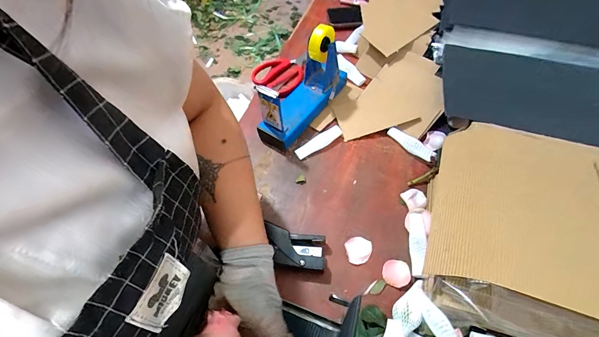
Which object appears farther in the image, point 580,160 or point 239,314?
point 580,160

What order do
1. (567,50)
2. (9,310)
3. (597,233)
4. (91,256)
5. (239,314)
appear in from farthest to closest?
(567,50), (597,233), (239,314), (91,256), (9,310)

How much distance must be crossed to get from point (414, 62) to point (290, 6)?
1941 millimetres

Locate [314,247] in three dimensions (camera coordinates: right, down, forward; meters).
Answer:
(0.020, 0.108, 0.419)

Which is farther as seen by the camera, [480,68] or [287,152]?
[480,68]

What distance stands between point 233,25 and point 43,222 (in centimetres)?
221.8

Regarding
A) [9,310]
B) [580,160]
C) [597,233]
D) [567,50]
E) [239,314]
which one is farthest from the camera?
[567,50]

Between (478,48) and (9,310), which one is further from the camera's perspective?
(478,48)

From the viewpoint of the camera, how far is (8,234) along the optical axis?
140 millimetres

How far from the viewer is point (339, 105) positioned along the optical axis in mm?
581

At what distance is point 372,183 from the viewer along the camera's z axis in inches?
19.72

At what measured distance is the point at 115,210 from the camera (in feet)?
0.597

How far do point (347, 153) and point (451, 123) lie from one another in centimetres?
19.0

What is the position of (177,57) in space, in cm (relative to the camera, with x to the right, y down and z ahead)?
(-10.0, -9.1, 24.9)

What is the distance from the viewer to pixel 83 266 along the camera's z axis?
17.2 cm

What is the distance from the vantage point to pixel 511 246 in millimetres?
542

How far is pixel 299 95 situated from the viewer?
579 millimetres

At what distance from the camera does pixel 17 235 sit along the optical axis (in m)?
0.144

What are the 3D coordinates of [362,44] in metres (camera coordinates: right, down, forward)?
(0.133, -0.265, 0.648)

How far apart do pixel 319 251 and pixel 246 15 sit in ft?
7.574

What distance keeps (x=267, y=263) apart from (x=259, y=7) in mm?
2475

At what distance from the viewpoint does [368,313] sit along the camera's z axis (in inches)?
14.51

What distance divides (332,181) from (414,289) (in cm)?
20.2
